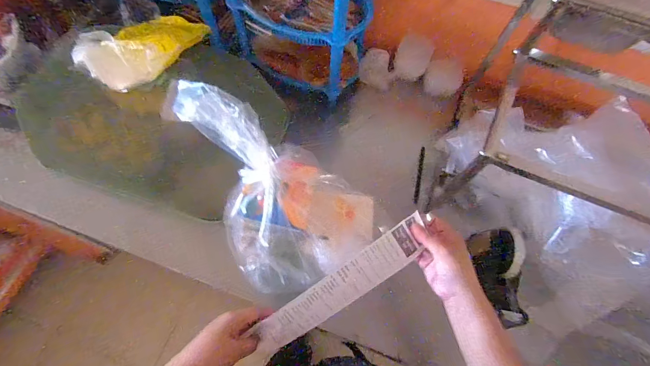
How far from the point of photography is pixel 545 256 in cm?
53.3

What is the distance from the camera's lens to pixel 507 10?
1.949 ft

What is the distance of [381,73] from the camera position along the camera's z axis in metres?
0.75

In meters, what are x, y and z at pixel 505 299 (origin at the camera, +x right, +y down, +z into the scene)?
(0.299, 0.193, 0.508)

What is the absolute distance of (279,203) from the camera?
428 mm

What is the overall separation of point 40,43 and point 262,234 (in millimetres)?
597

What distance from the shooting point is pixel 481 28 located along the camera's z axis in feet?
2.11

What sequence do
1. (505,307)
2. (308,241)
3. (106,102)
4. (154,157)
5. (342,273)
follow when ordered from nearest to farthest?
(342,273) → (308,241) → (505,307) → (106,102) → (154,157)

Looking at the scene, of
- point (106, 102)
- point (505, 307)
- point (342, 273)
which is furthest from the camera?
point (106, 102)

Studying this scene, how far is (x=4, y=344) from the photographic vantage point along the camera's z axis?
0.36 metres

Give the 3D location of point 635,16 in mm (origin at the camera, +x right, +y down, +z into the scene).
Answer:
(377, -201, 373)

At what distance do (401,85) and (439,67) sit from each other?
9.5 cm

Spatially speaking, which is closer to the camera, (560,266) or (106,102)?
(560,266)

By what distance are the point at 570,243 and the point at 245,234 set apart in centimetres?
53.0

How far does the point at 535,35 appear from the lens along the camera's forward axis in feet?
1.54

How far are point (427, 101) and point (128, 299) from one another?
0.76m

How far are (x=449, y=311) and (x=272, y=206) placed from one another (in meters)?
0.27

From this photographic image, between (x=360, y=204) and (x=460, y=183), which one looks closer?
(x=360, y=204)

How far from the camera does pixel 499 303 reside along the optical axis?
0.51 meters

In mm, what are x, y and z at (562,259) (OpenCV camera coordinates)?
(402, 129, 522)

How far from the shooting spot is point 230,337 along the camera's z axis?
384mm

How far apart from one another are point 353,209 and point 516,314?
1.007 feet
